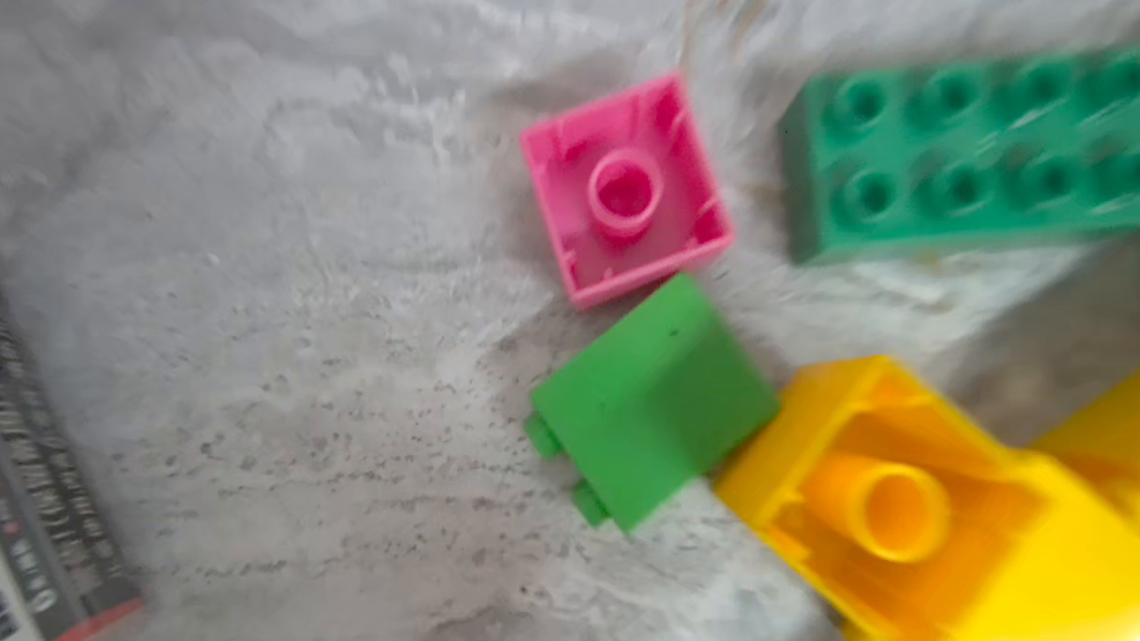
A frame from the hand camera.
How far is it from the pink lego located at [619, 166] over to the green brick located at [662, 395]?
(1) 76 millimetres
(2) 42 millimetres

(2) 42 millimetres

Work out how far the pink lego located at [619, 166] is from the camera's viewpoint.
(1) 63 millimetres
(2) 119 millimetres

(2) 119 millimetres

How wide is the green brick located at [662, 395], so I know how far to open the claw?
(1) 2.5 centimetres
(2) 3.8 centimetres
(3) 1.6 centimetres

(2) 3.8 centimetres

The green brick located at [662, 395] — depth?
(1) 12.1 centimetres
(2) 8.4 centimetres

(1) 12.1 centimetres

